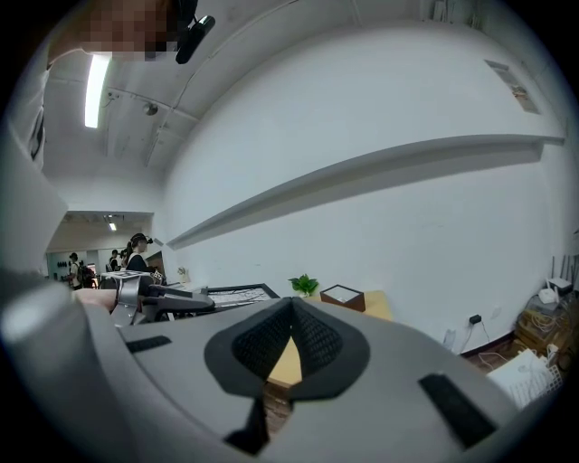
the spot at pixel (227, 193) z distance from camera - 113 cm
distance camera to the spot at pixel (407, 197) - 64 cm
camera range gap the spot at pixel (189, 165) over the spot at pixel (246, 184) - 60 cm
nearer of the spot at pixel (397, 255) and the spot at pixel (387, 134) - the spot at pixel (387, 134)
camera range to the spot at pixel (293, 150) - 80 cm
